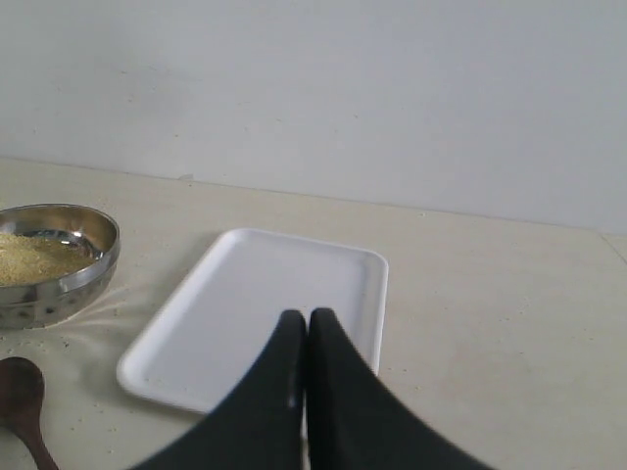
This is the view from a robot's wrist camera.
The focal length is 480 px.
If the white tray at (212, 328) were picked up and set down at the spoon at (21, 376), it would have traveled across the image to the left.
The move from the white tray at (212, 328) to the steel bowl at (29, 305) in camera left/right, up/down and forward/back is 0.125 m to the left, 0.032 m up and 0.062 m back.
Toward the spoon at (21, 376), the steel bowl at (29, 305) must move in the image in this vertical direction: down.
